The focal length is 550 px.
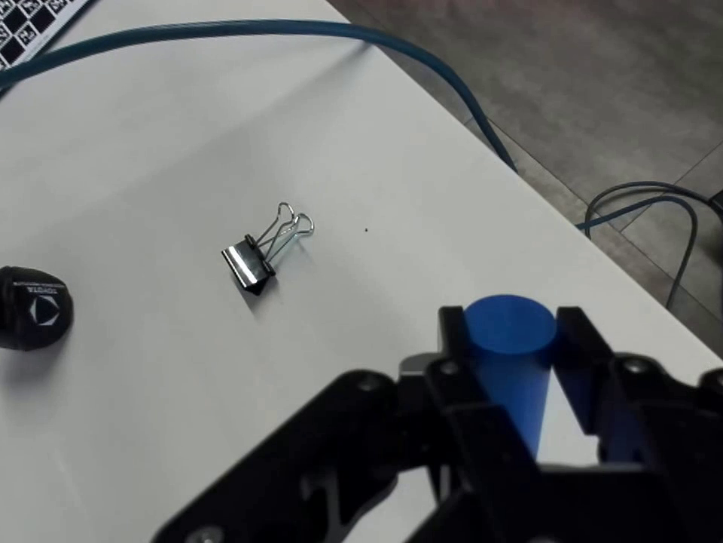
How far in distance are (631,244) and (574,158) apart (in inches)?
10.17

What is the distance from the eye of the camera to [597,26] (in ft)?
4.324

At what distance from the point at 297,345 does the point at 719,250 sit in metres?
0.991

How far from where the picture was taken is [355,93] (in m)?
0.368

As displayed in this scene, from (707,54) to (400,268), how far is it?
4.060 feet

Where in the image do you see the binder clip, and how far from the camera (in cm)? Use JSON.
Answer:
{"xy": [248, 264], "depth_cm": 34.5}

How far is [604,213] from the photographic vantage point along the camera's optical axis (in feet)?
3.742

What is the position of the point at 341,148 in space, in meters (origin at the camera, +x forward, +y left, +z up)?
(0.358, 0.012, 0.079)

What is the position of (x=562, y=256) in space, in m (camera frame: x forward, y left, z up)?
(0.270, -0.101, 0.008)

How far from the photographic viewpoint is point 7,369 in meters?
0.435

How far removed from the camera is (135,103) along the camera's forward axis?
46.8cm

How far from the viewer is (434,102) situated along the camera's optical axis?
0.336m

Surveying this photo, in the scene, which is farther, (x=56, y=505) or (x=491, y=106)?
(x=491, y=106)

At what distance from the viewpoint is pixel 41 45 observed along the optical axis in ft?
1.810

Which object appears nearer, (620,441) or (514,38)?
(620,441)

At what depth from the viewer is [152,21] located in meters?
0.493

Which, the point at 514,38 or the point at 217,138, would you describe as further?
the point at 514,38

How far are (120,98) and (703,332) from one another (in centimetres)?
99.4
